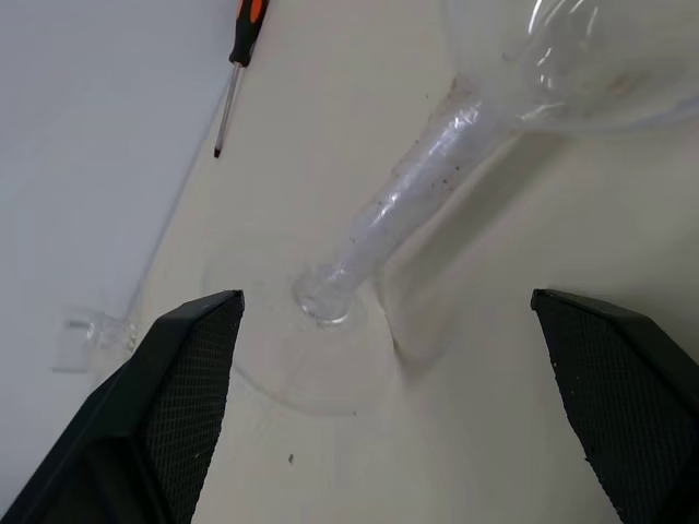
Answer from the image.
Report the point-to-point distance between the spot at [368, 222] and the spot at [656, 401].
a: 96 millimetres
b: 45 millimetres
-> a
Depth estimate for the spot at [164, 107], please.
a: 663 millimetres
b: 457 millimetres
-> b
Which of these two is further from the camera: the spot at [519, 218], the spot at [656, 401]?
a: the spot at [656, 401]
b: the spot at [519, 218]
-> b
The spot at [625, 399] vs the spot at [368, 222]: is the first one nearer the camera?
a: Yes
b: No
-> a
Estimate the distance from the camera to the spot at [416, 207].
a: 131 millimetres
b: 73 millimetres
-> a
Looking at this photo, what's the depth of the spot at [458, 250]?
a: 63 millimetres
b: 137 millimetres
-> b
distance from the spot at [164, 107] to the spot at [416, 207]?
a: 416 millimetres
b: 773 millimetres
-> a
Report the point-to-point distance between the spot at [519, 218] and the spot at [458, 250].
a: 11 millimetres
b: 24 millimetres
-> b
